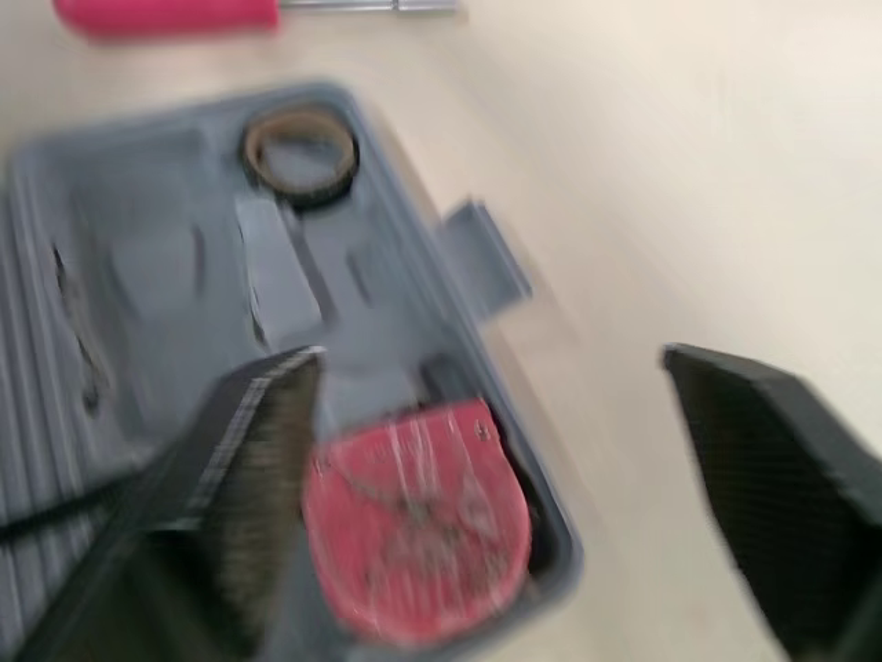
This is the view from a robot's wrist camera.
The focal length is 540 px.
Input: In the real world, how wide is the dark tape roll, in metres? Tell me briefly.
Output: The true width of the dark tape roll is 0.040 metres.
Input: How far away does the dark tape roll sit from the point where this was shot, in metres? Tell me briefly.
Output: The camera is separated from the dark tape roll by 0.201 metres.
